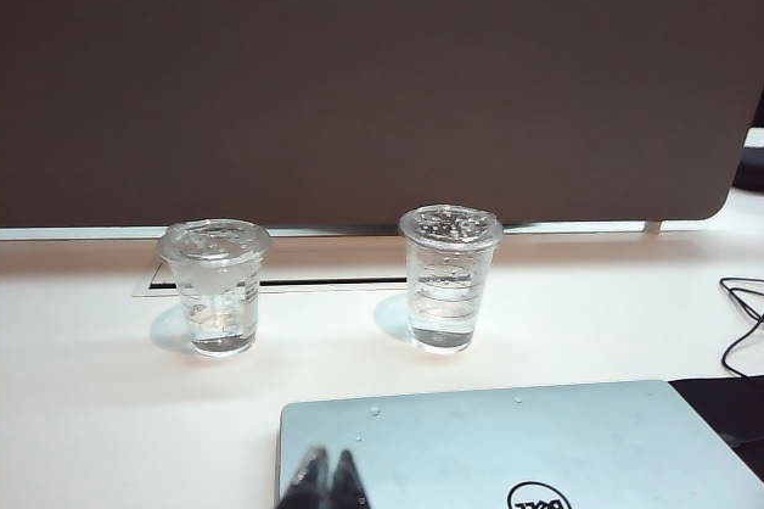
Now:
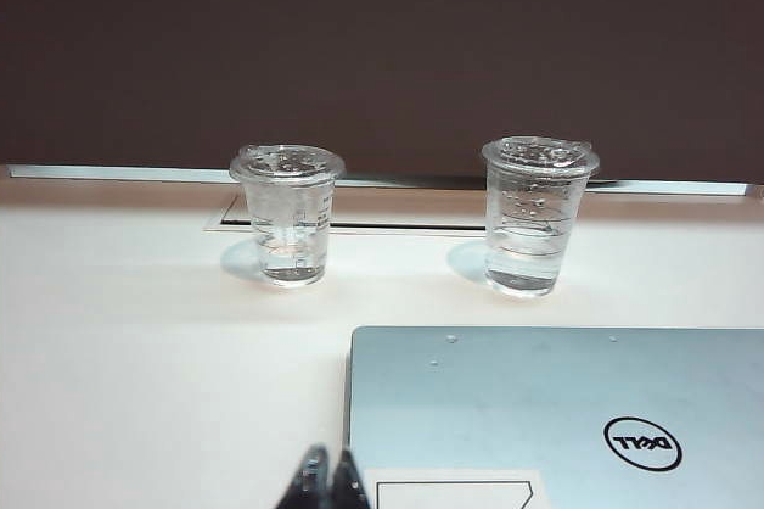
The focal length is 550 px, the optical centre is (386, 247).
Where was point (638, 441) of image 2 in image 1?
[536, 506]
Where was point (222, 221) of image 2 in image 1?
[150, 284]
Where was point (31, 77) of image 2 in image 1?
out of view
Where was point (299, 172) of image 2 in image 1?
[226, 253]
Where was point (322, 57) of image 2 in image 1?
[247, 119]
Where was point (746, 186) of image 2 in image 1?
[644, 223]
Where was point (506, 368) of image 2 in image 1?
[424, 438]
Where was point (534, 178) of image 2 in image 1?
[446, 252]
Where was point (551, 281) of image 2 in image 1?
[469, 336]
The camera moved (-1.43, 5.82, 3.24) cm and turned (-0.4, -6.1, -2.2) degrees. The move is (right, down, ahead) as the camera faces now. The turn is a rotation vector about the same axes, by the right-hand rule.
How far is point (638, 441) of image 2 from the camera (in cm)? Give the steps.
In image 1: (536, 506)
Lens distortion: small
Without the rotation = (536, 506) rotated by (0.4, 6.1, 2.2) degrees = (590, 517)
Parallax in y = 517 - 441 = 76 px
Pixels from centre = 517 - 247 = 270 px
Depth = (focal length * move down - pixels from centre * move ahead) / parallax = (550 * 5.82 - 270 * 3.24) / 76 = (3201 - 874.8) / 76 = 2326.2 / 76 = 30.6 cm
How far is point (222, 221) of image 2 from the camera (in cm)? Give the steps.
In image 1: (150, 284)
Lens distortion: small
Without the rotation = (150, 284) rotated by (0.4, 6.1, 2.2) degrees = (216, 271)
Parallax in y = 271 - 221 = 50 px
Pixels from centre = 271 - 247 = 24 px
Depth = (focal length * move down - pixels from centre * move ahead) / parallax = (550 * 5.82 - 24 * 3.24) / 50 = (3201 - 77.76) / 50 = 3123.24 / 50 = 62.5 cm
